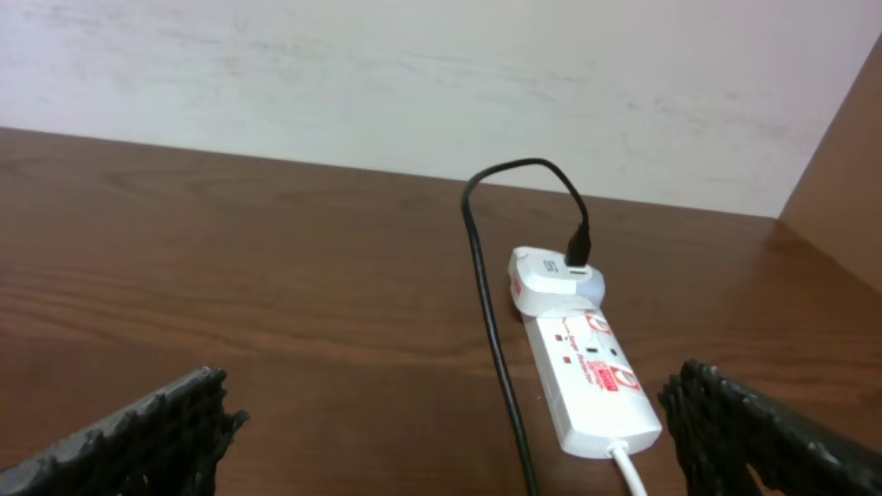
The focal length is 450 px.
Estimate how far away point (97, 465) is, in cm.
6.4
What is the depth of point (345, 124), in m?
0.571
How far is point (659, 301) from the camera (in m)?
0.432
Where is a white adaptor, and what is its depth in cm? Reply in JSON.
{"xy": [604, 418], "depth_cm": 27.3}
